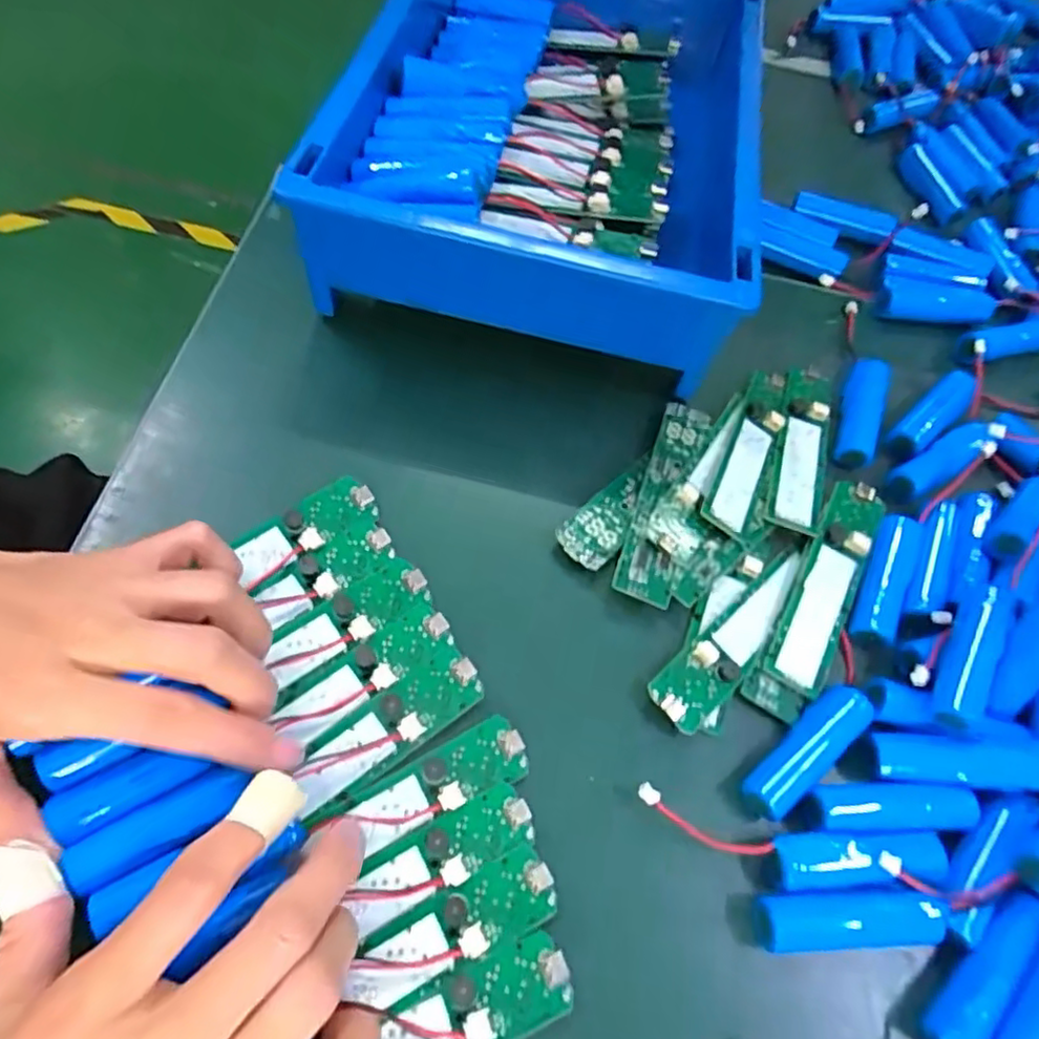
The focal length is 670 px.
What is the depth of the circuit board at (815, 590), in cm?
31.5
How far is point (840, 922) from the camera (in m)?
0.246
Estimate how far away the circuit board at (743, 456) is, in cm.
34.8
